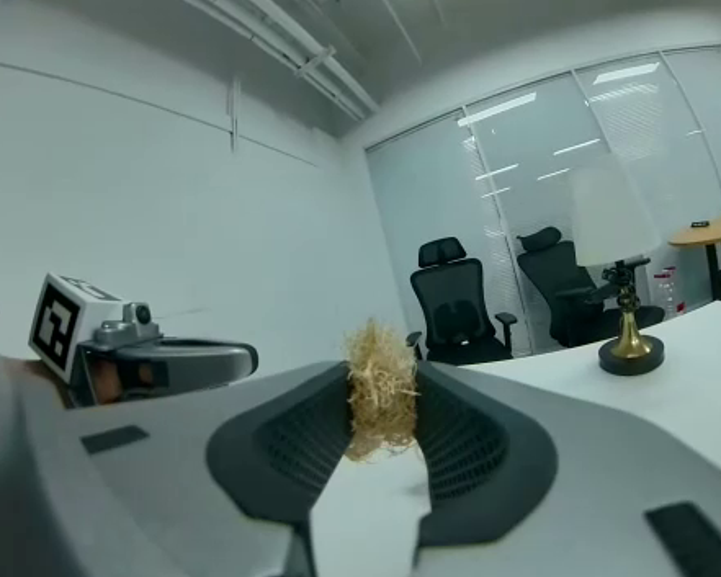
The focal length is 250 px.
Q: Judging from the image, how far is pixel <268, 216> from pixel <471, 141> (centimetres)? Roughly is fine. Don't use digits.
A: one hundred eighty-three centimetres
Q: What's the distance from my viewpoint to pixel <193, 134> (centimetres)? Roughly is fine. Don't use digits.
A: one hundred fifteen centimetres
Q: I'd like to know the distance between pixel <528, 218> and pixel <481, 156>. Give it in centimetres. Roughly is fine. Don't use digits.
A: sixty-nine centimetres
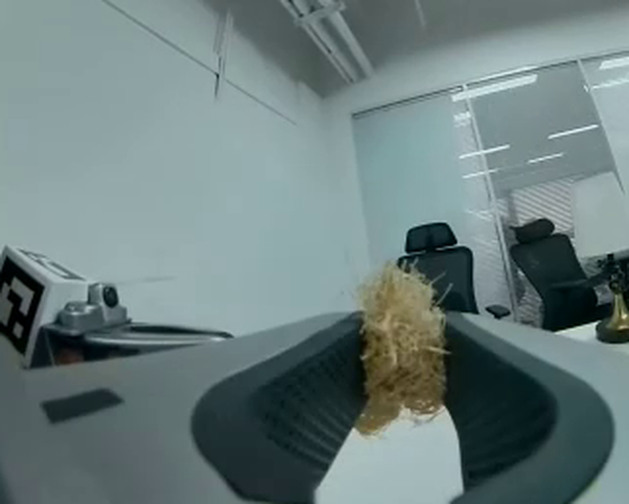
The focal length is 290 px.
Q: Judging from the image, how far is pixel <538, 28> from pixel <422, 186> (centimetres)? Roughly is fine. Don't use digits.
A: one hundred ninety-one centimetres
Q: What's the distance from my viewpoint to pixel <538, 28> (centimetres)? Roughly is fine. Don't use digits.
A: one hundred sixty-one centimetres
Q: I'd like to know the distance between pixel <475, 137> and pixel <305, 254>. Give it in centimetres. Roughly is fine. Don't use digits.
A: one hundred sixty-six centimetres
